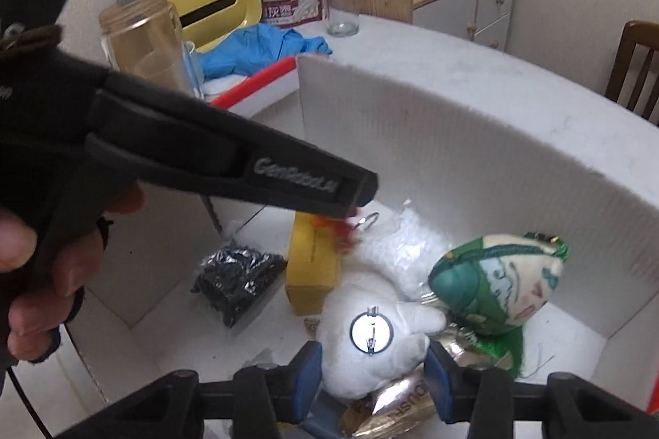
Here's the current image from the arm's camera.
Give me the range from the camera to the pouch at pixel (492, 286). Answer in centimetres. 16.9cm from the camera.
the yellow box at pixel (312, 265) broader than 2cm Yes.
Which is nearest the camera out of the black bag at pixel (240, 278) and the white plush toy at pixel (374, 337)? I'd say the white plush toy.
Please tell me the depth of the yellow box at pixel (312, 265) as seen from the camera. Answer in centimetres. 22.5cm or so.
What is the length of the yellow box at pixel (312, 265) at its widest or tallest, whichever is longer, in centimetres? 5.5cm or so.
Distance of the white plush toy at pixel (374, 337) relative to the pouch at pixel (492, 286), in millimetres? Roughly 64mm in a straight line.
